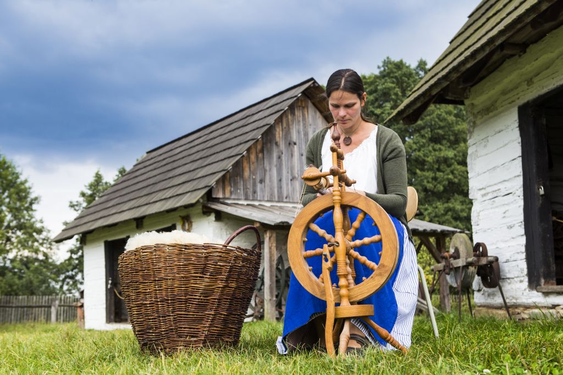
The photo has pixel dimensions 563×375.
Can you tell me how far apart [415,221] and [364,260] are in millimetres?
9094

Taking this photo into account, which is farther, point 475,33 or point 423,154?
point 423,154

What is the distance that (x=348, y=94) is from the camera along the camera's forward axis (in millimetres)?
2824

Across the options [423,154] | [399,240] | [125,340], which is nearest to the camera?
[399,240]

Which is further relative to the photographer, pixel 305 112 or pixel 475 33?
pixel 305 112

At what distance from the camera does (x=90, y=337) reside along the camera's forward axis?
4.60 metres

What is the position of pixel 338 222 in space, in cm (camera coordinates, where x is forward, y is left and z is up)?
(252, -26, -16)

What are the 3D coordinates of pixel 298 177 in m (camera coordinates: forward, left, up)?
(11.44, -0.34, 0.20)

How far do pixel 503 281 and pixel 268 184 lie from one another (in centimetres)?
617

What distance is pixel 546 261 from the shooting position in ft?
15.5

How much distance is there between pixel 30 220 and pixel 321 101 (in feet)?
62.2

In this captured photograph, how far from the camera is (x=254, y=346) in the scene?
3.34 m

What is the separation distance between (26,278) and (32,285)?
442 mm

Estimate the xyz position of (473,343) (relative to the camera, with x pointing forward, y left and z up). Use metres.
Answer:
(2.81, -0.96, -0.78)

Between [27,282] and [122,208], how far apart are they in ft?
49.1

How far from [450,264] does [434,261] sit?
487 inches

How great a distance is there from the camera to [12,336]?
18.9ft

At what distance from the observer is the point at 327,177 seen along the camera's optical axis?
291cm

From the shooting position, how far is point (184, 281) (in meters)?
3.06

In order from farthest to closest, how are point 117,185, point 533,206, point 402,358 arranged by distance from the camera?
1. point 117,185
2. point 533,206
3. point 402,358

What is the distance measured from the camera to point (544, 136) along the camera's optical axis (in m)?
4.92

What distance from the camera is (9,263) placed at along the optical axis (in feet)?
82.9
